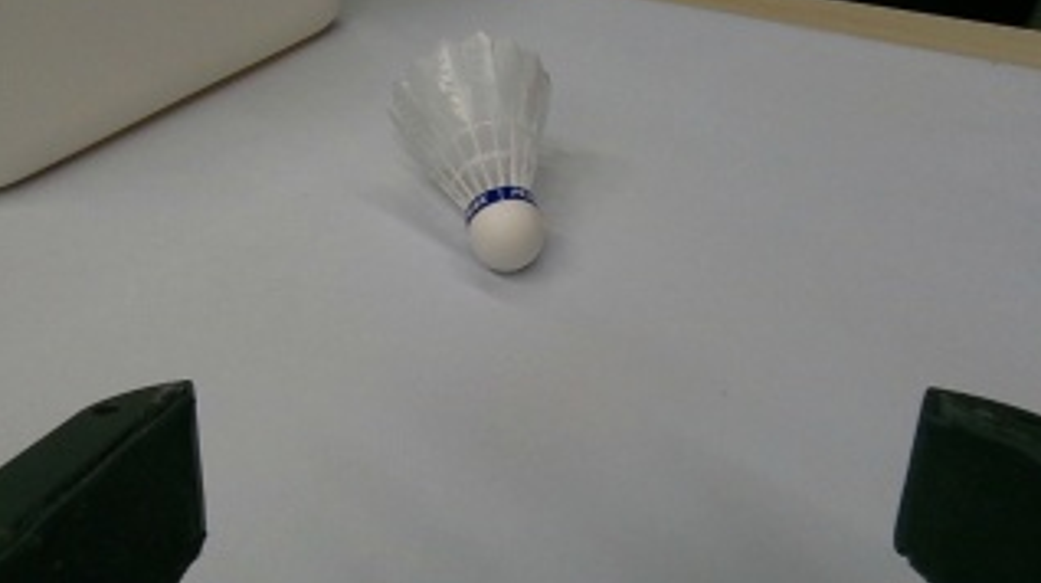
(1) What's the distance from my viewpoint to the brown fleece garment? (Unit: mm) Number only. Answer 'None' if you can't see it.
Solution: None
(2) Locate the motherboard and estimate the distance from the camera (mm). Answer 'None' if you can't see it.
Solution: None
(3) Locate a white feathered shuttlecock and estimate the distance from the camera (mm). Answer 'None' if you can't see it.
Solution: (489, 142), 245 mm
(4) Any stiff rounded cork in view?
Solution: yes
